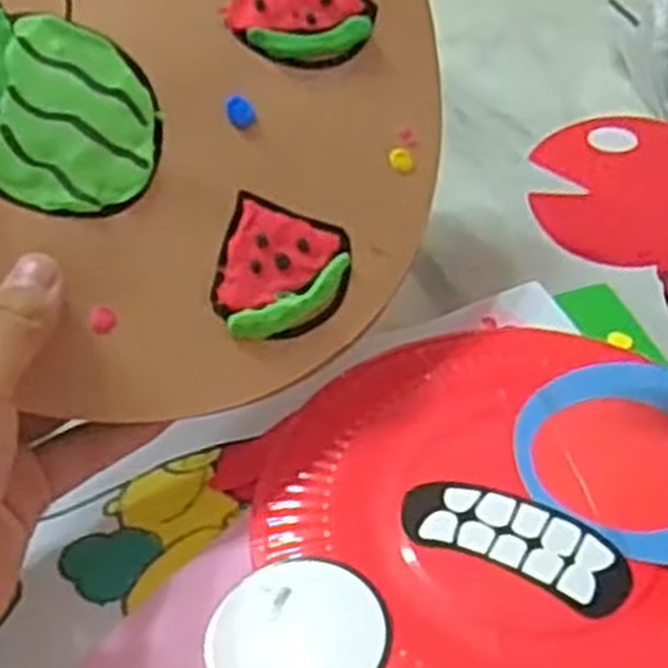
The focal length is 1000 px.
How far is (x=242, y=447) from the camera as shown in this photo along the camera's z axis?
1.151 ft

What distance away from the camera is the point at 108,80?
320mm

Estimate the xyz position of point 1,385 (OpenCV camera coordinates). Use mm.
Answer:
(-84, 14, 260)

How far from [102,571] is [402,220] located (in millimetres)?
159

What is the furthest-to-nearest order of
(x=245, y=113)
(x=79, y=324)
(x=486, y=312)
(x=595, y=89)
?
(x=595, y=89), (x=486, y=312), (x=245, y=113), (x=79, y=324)

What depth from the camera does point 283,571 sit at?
1.005ft

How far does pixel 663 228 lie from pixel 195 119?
6.01 inches

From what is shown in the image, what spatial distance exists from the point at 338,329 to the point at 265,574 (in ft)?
0.28

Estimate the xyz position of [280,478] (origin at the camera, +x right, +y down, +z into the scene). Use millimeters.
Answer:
(-18, 49, 336)

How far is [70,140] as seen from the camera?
0.31m

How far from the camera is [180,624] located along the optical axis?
303mm

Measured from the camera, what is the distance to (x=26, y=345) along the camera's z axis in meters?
0.27

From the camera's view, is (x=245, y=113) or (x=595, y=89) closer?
(x=245, y=113)

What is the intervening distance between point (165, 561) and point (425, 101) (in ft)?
0.62

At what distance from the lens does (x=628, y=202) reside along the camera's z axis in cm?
32.2

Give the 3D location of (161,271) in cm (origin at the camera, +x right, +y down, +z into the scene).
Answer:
(-5.3, -1.9, 31.9)

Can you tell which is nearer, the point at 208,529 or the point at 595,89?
the point at 208,529

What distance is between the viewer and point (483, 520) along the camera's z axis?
319mm

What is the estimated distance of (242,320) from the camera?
0.33m

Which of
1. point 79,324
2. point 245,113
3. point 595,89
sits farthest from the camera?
point 595,89

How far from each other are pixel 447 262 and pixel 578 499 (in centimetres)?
13.7

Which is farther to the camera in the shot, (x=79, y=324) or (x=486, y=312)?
(x=486, y=312)

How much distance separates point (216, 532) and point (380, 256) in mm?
111
